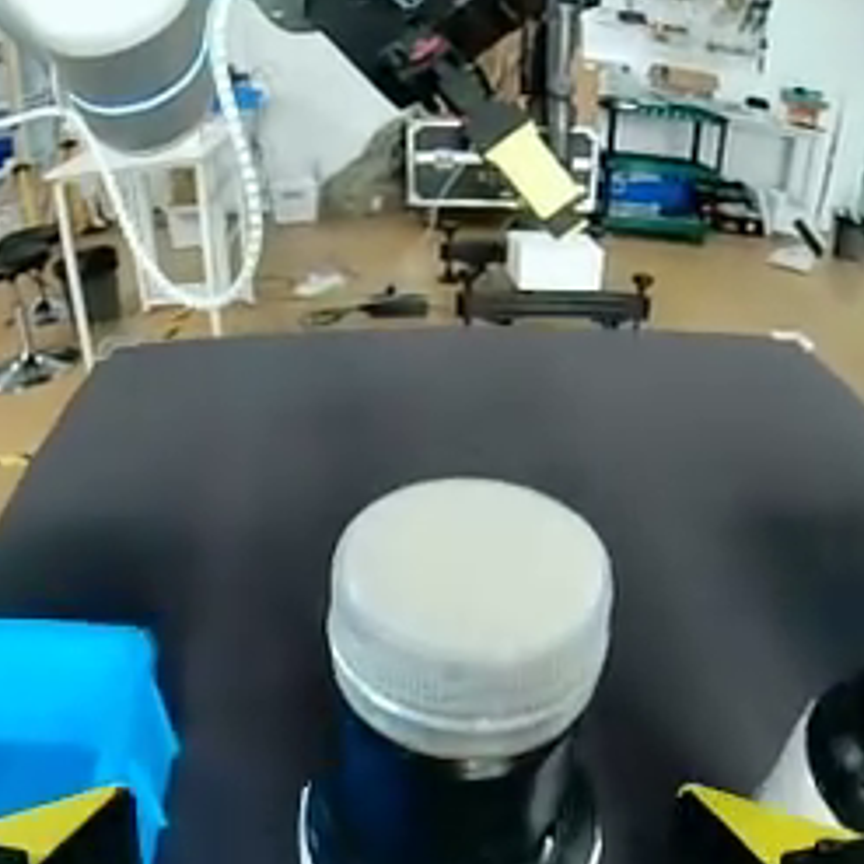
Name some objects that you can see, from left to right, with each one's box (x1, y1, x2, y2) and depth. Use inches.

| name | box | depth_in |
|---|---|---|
| white box | [269, 178, 318, 224] | 139.1 |
| white box | [507, 231, 602, 290] | 91.0 |

